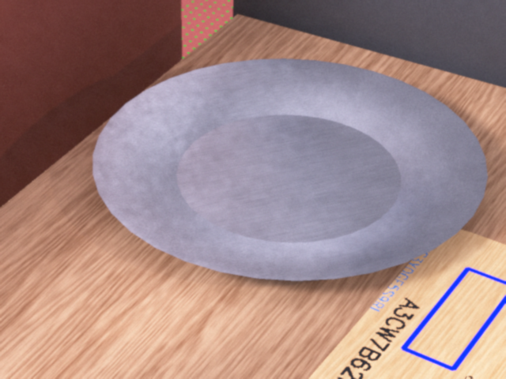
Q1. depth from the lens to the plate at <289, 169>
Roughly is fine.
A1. 34 inches

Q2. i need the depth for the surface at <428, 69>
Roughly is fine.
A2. 39 inches

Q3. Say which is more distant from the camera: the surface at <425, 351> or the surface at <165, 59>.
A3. the surface at <165, 59>

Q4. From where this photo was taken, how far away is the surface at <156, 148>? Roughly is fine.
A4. 35 inches

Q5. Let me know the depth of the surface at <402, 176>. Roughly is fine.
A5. 34 inches

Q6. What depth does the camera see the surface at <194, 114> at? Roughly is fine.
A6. 36 inches

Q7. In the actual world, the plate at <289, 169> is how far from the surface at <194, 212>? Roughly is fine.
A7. 3 inches

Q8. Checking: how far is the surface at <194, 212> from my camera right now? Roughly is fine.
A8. 33 inches

